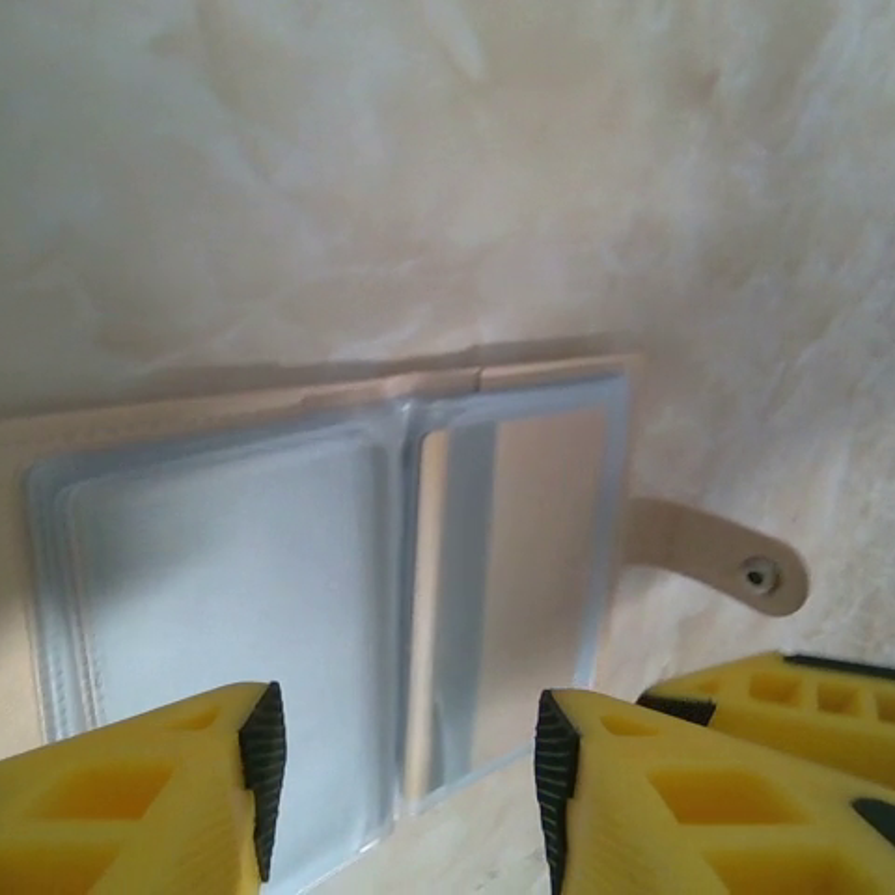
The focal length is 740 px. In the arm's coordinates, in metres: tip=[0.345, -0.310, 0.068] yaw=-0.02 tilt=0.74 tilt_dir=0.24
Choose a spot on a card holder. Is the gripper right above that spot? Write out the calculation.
Card holder: at (325, 541)
Going straight down, the gripper lands at: (223, 586)
Offset right in the image ≈ 0.022 m
Offset up in the image ≈ 0.003 m
Image right, in the arm's axes = (cos(yaw), sin(yaw)) = (cos(-0.02), sin(-0.02)) = (1.000, -0.020)
Image up, in the arm's axes = (-sin(yaw), cos(yaw)) = (0.020, 1.000)
Move = offset right × image right + offset up × image up = 0.022 × (1.000, -0.020) + 0.003 × (0.020, 1.000) = (0.022, 0.003) m
Target = tip + move = (0.345, -0.310) + (0.022, 0.003) = (0.367, -0.307) m
Length of the move = √(0.022² + 0.003²) = 0.022 m
Lined up (within 0.02 m)? 0.022 ≥ 0.02, so no
